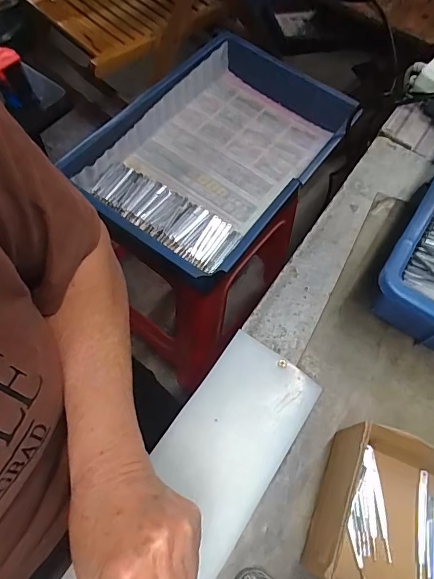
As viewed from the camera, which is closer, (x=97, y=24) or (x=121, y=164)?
(x=121, y=164)

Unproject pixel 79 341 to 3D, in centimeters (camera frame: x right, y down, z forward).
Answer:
(-9.8, 3.7, 30.0)

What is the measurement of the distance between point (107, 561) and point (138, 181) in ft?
1.663

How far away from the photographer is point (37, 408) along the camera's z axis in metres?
0.255

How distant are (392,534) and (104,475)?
24.0 centimetres

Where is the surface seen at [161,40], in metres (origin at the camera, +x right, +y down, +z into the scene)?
(-0.132, -0.593, 0.999)

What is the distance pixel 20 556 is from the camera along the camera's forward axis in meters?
0.331

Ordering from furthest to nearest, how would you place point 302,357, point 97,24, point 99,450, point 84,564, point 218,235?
point 97,24 → point 218,235 → point 302,357 → point 99,450 → point 84,564

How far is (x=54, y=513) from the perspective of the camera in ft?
1.137

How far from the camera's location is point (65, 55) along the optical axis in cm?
113.9

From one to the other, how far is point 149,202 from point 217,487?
40.8 centimetres

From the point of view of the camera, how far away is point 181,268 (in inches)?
20.70

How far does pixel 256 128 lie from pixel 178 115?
133 mm

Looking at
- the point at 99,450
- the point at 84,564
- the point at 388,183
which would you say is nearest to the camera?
the point at 84,564

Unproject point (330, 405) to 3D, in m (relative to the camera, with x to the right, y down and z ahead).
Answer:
(0.102, 0.105, 0.378)

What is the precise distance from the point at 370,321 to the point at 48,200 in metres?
0.313

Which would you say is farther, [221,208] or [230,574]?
[221,208]

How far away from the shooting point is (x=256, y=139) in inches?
27.49

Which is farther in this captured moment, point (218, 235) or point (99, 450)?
point (218, 235)

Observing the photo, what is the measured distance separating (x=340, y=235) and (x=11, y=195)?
1.098ft

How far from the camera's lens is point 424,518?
33.9cm

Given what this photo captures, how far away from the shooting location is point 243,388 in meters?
0.366

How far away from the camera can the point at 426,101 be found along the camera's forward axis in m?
0.499
